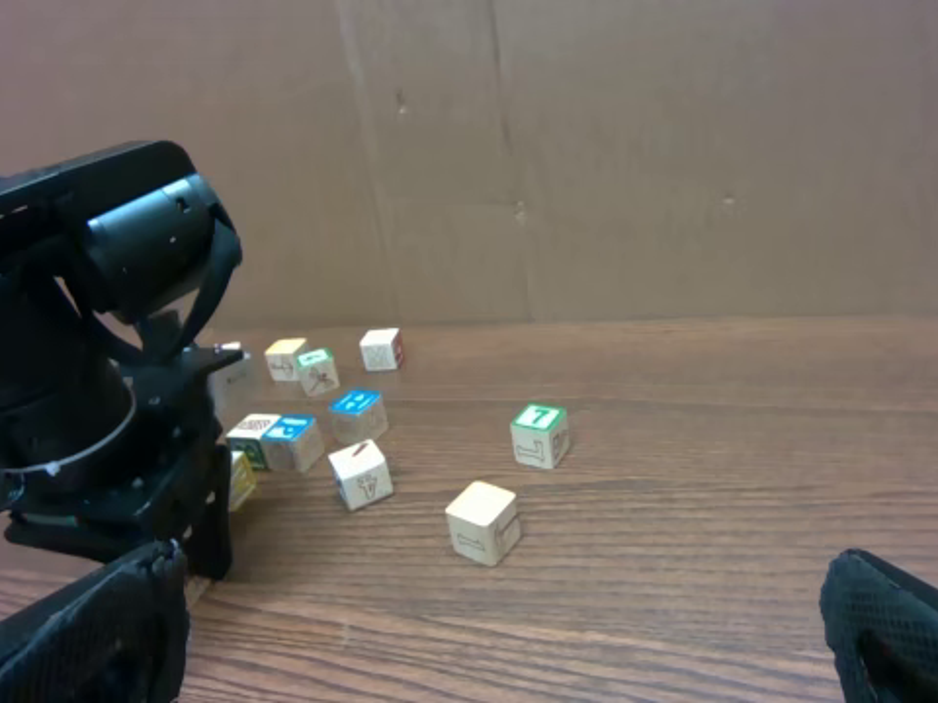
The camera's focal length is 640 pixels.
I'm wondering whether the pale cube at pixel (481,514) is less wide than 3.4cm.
no
